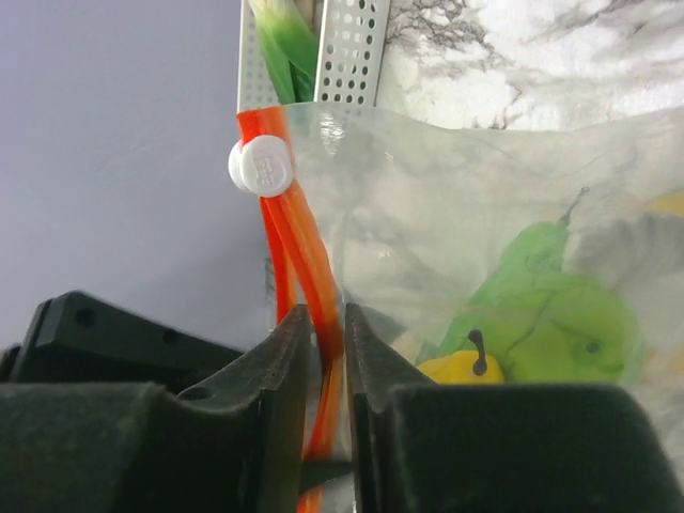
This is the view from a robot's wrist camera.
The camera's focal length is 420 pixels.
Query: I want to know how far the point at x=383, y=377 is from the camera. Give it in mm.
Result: about 83mm
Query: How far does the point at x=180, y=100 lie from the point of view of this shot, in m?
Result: about 0.606m
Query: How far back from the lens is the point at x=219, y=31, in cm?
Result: about 60.8cm
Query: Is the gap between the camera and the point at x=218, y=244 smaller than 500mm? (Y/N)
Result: N
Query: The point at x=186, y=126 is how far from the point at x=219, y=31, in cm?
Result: about 14.6cm
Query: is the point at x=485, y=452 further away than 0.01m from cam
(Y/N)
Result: Y
